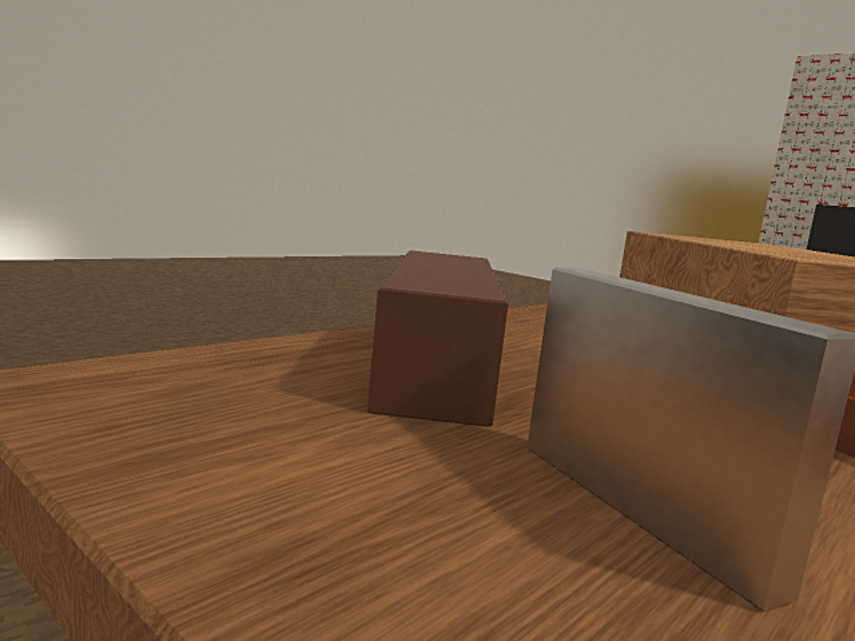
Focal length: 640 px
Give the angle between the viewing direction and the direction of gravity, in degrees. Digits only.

78

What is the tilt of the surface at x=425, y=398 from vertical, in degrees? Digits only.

0

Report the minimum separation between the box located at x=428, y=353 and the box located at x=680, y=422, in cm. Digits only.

1.9

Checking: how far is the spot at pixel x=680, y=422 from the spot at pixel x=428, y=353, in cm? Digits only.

9.0

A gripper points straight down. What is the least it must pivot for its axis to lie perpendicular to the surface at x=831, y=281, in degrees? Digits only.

90

